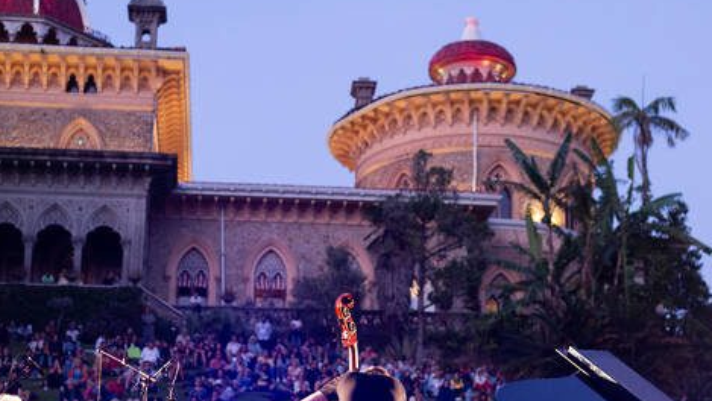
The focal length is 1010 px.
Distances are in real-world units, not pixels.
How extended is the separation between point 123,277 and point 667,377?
60.2ft

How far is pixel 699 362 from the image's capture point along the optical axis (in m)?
26.4

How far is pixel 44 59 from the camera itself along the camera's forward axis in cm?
3732

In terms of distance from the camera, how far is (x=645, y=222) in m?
27.2

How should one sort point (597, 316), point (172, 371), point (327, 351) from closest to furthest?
point (172, 371)
point (597, 316)
point (327, 351)

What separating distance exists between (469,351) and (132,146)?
15886 millimetres

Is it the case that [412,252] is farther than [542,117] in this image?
No

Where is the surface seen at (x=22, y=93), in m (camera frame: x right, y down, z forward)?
(-12.17, -3.90, 37.32)

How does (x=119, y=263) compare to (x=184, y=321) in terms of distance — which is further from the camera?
(x=119, y=263)

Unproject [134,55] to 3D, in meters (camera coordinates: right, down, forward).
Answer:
(-8.11, -5.31, 37.32)

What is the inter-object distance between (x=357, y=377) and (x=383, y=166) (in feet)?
125

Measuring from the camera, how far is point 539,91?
41743 millimetres

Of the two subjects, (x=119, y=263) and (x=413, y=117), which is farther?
(x=413, y=117)

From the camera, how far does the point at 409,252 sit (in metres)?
33.6

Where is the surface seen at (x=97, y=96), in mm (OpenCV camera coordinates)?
(-9444, -3810, 37366)

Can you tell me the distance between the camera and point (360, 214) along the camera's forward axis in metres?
37.3

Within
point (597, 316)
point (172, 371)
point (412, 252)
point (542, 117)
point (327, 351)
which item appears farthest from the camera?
point (542, 117)

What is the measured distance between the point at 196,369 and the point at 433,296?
9.58m

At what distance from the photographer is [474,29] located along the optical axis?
157 feet

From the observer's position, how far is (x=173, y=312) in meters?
31.5

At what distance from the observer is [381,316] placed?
106ft

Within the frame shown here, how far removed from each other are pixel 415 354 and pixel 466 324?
2.02m

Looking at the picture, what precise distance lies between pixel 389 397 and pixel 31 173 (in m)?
30.0
